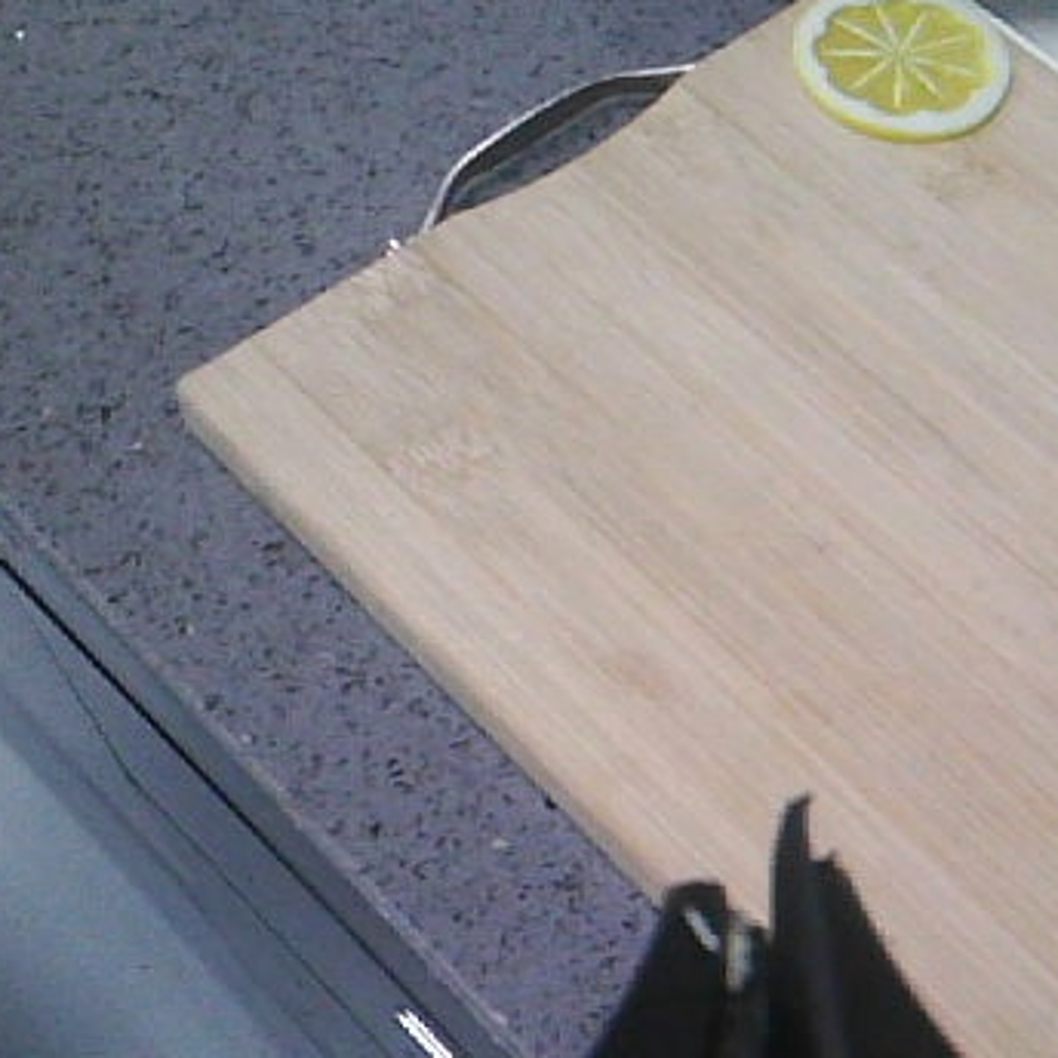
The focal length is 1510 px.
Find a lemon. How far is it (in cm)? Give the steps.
Location: (899, 59)
Edges: (795, 61), (1010, 61)
Size in pixels = 1010 - 795 = 215 px
Physical size: about 5.9 cm
Distance = focal length * physical size / size in pixels = 1510 * 5.9 / 215 = 41.4 cm
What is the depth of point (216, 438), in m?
0.336
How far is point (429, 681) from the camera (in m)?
0.324
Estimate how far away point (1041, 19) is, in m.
0.451
